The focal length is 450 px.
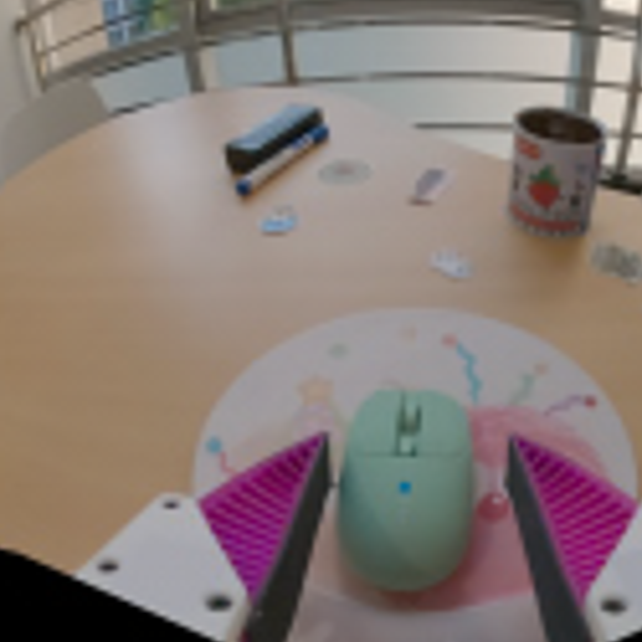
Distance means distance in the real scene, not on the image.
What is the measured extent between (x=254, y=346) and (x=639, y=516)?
9.43 inches

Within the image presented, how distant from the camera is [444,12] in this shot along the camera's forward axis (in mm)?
1278

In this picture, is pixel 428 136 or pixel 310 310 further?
pixel 428 136

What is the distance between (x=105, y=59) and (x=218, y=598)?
2.21 m

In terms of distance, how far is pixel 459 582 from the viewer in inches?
6.43

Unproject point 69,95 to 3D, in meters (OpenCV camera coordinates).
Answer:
(-0.769, -0.600, 1.012)

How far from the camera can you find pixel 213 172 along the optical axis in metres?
0.48

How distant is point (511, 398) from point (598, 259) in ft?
0.50

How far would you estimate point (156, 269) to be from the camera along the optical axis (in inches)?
14.38

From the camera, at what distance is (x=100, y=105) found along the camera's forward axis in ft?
3.42

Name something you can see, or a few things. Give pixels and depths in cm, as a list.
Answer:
- mouse (408, 485): 16.7 cm
- table (151, 321): 32.2 cm
- cup (557, 172): 27.2 cm

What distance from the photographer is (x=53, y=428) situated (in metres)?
0.26

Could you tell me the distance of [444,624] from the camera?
0.15 m

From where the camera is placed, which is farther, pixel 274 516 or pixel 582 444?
pixel 582 444

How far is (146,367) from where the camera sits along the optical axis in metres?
0.29

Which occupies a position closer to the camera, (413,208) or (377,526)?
(377,526)

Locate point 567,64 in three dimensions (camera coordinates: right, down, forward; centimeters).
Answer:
(88.6, -96.3, 129.3)

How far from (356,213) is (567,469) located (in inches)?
11.68
